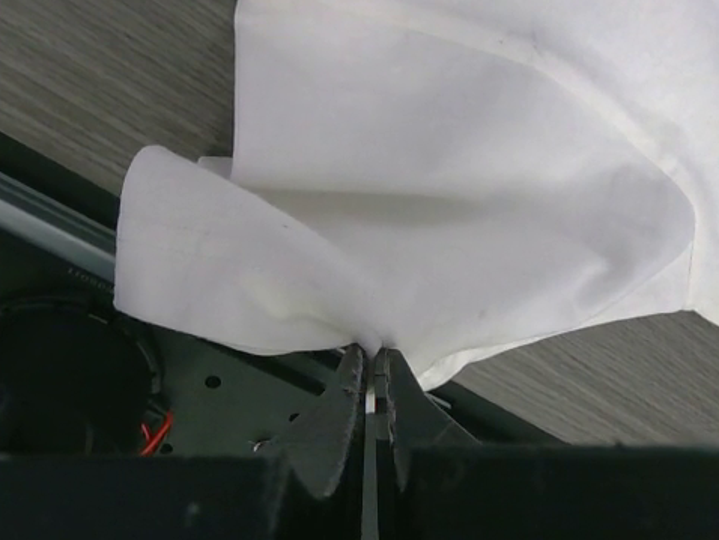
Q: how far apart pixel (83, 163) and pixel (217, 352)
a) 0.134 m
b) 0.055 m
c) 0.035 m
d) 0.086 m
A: d) 0.086 m
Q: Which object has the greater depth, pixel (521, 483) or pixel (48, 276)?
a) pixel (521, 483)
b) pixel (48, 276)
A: b) pixel (48, 276)
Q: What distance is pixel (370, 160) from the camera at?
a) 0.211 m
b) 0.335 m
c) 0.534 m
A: a) 0.211 m
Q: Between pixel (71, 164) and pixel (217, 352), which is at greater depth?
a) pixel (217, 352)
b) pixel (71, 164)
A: a) pixel (217, 352)
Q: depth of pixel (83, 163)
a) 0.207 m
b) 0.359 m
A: a) 0.207 m
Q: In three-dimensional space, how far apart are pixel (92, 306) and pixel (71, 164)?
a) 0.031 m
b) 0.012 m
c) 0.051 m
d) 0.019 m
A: c) 0.051 m
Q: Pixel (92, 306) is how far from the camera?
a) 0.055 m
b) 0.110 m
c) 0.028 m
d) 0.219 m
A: d) 0.219 m
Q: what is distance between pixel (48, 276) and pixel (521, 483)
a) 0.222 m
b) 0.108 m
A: a) 0.222 m
